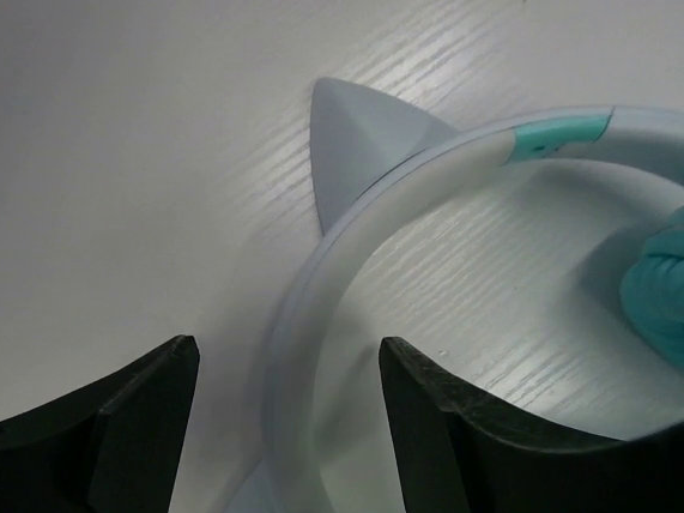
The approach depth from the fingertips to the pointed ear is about 56 mm.
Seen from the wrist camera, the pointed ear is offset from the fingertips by 26 mm to the right.
